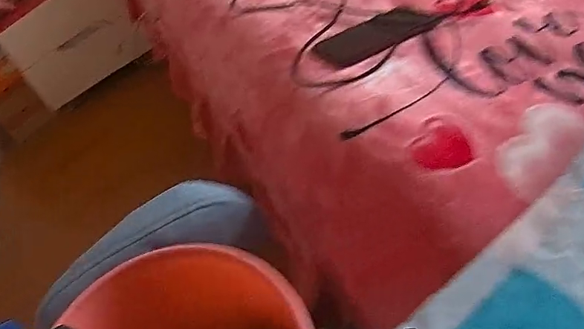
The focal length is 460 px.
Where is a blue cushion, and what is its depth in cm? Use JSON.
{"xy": [198, 211], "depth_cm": 42.0}
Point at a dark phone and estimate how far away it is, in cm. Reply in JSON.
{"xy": [380, 33], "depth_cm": 45.5}
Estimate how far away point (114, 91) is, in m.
1.70
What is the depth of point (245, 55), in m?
0.56
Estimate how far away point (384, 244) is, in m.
0.32
